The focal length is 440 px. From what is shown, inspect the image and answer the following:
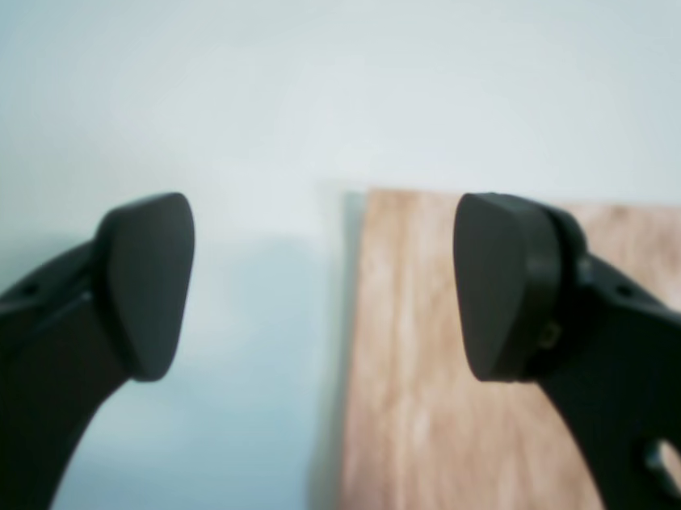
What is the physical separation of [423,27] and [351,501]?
8.05 inches

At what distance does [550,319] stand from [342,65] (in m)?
0.170

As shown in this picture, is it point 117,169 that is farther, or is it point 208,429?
point 117,169

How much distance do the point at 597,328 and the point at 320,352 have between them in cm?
10.1

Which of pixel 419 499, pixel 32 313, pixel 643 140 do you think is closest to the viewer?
pixel 32 313

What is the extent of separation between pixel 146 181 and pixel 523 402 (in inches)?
6.78

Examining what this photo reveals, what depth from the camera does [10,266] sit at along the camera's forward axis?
0.178 metres

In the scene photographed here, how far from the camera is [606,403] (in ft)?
0.233

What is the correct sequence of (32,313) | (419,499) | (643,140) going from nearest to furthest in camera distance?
(32,313) < (419,499) < (643,140)

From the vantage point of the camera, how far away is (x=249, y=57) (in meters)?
0.215

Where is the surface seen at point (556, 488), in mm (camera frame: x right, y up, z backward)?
(65, -70, -133)

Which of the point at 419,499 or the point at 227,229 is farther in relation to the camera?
the point at 227,229

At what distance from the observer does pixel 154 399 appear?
155 mm

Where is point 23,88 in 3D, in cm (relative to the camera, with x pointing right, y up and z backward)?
(-15.9, 8.4, -21.5)

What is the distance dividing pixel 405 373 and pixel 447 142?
0.098 metres

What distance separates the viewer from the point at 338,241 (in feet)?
0.568

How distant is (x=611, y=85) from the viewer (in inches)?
7.36

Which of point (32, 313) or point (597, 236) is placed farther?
point (597, 236)

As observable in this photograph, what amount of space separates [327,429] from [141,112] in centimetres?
16.6

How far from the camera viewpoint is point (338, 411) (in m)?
0.149

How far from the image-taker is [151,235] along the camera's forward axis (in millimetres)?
90

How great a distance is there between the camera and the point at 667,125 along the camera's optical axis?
0.178 metres

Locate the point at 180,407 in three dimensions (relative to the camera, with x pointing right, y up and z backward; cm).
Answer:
(-5.6, -5.4, -15.3)
